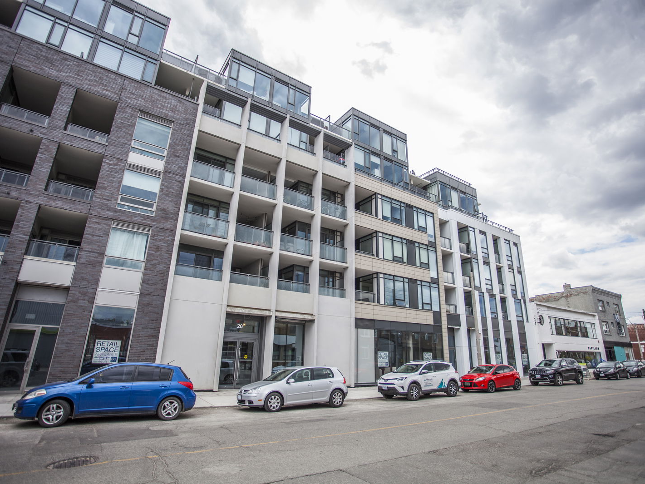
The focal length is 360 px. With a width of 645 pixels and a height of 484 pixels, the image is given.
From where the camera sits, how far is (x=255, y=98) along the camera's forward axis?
23.6 meters

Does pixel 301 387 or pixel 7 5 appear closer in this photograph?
pixel 301 387

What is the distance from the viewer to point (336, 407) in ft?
47.0

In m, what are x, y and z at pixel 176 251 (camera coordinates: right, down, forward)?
(-7.15, 0.48, 17.91)

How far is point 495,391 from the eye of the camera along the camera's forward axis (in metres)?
20.4

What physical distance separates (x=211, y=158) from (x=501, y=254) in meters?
30.4

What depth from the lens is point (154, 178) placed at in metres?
18.6

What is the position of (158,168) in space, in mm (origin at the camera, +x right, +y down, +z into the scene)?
(-8427, -3774, 18745)

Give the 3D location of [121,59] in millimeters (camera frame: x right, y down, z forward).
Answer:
(-10611, -9697, 19378)

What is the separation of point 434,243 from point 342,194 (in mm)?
9478

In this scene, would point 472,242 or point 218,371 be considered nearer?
point 218,371

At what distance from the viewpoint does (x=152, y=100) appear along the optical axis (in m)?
19.5

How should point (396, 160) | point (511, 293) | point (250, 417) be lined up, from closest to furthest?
1. point (250, 417)
2. point (396, 160)
3. point (511, 293)

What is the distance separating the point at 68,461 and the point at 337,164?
72.7 feet

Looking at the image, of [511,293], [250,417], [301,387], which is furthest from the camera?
[511,293]

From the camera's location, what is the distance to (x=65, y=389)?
9.57 metres

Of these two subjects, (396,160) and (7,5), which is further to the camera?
(396,160)

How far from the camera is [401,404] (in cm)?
1510

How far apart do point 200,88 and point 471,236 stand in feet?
87.6

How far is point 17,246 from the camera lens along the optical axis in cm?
1521

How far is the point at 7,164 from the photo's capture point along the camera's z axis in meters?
18.6

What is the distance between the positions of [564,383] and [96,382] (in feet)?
91.0

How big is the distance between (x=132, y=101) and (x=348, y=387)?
65.4ft
